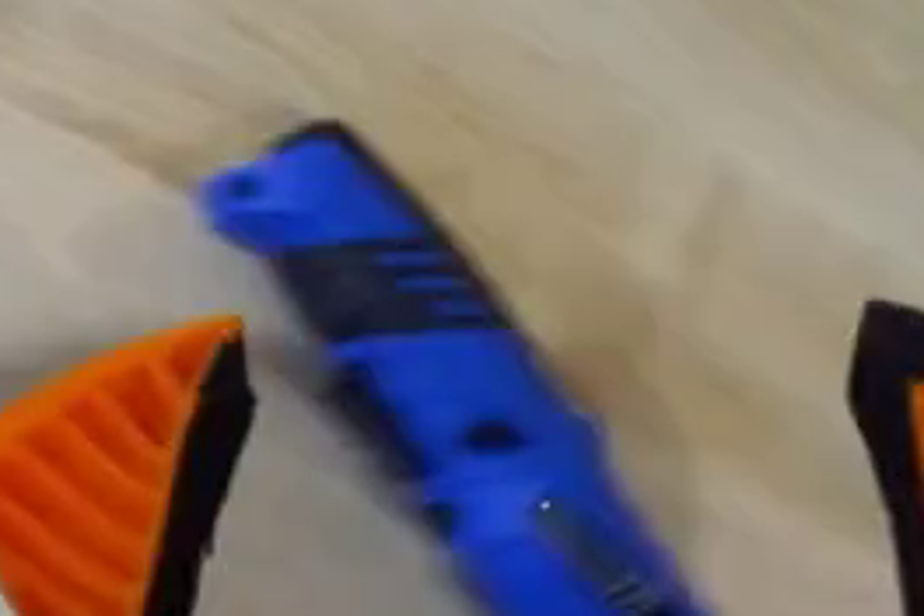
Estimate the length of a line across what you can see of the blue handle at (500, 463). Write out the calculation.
Actual size ~ 4.5 cm
Edge pixels: (428, 514), (574, 412)
Size in pixels = sqrt((574 - 428)**2 + (514 - 412)**2) = 178 px
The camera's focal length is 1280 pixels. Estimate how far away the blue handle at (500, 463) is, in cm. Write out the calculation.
Distance = focal length * actual size / size in pixels = 1280 * 4.5 / 178 = 32.4 cm
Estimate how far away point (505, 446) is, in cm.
31.7
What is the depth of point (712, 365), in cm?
38.5
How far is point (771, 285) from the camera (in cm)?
39.5
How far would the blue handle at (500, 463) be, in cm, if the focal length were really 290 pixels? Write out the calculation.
Distance = focal length * actual size / size in pixels = 290 * 4.5 / 178 = 7.3 cm
